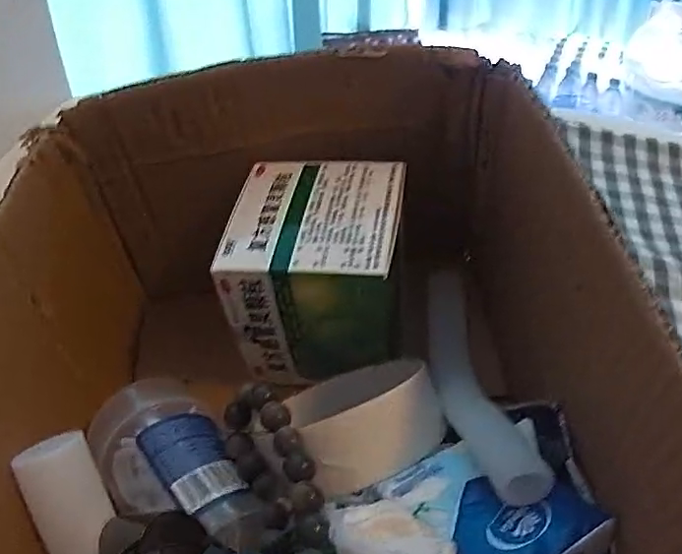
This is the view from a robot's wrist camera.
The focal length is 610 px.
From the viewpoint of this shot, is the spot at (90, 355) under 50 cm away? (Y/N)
Y
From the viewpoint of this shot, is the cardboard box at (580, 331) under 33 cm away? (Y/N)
Y
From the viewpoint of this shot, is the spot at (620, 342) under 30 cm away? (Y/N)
Y
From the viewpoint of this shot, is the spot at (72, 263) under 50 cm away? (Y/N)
Y
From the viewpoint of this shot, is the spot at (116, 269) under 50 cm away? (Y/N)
Y
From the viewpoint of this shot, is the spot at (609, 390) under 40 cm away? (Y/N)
Y
